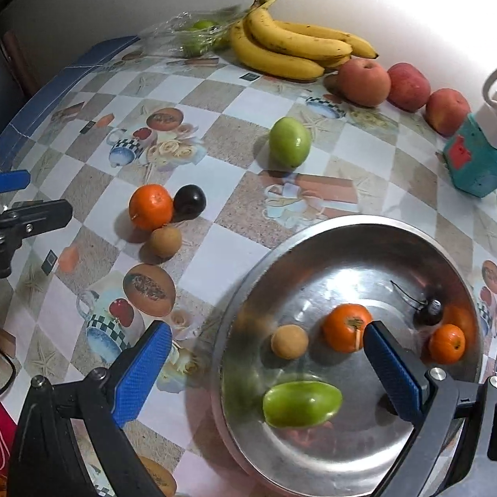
Were the orange near column 151, row 202 and the brown round fruit near column 289, row 341 swapped, would the camera then see the brown round fruit near column 289, row 341 to the left or right of the orange near column 151, row 202?
left
Is the horizontal gap from the orange near column 151, row 202 to the right edge bigger than half the image width?
yes
Trimming one side off the image so that the part of the steel bowl near column 349, row 259 is cut out, which side goes, the right or left?
right
